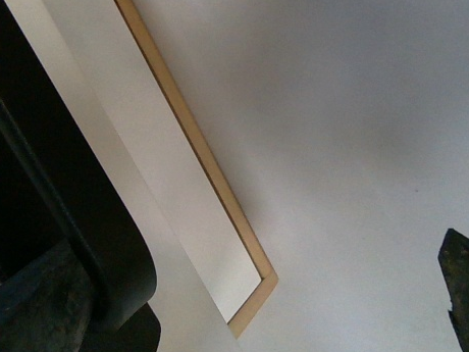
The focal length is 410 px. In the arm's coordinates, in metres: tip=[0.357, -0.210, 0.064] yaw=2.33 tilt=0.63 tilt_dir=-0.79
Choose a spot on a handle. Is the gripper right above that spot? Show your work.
Handle: at (17, 164)
Spot straight below the gripper: (407, 97)
Offset right in the image ≈ -0.045 m
Offset up in the image ≈ 0.022 m, after correcting for the viewing angle (in raw pixels, the point is below the landing spot)
Image right, in the arm's axes = (cos(yaw), sin(yaw)) = (cos(2.33), sin(2.33)) = (-0.688, 0.725)
Image up, in the arm's axes = (-sin(yaw), cos(yaw)) = (-0.725, -0.688)
Move = offset right × image right + offset up × image up = -0.045 × (-0.688, 0.725) + 0.022 × (-0.725, -0.688) = (0.015, -0.048) m
Goal = tip + move = (0.357, -0.210) + (0.015, -0.048) = (0.372, -0.258) m
Distance to move = √(0.015² + (-0.048)²) = 0.050 m
Lined up (within 0.02 m)? 0.050 ≥ 0.02, so no
